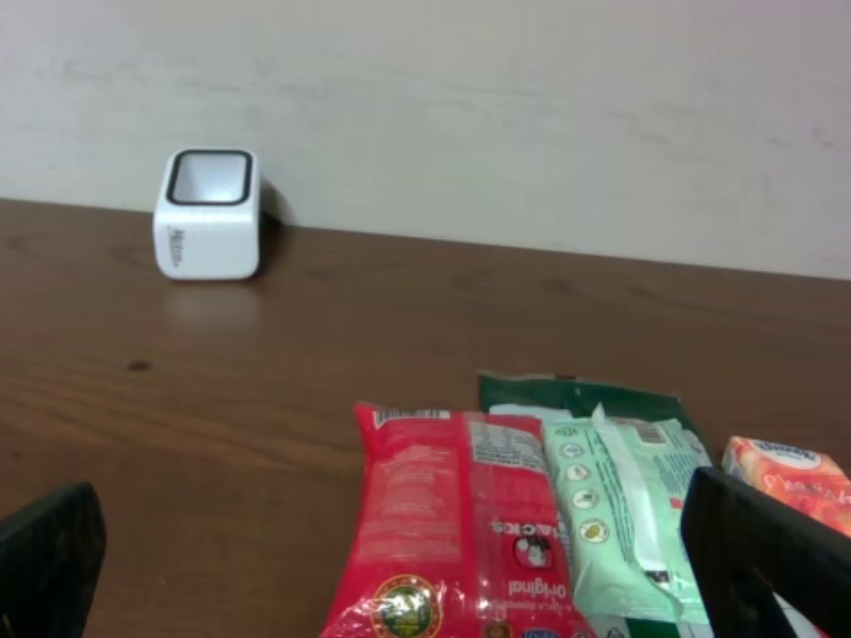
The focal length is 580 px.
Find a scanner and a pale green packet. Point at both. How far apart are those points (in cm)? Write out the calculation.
Scanner: pixel (206, 211), depth: about 48.2 cm
Pale green packet: pixel (614, 505), depth: about 27.0 cm
Difference across the image: about 31.2 cm
Depth difference = 48.2 - 27.0 = 21.2 cm
Distance = sqrt(difference across the image^2 + depth difference^2) = sqrt(31.2^2 + 21.2^2) = 37.7 cm
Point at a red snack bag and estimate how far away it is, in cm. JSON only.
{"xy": [463, 521], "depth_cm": 25.4}
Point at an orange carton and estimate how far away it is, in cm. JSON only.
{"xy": [805, 486], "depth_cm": 28.5}
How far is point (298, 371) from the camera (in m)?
0.41
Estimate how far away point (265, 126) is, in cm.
58.2
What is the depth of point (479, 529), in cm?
25.1
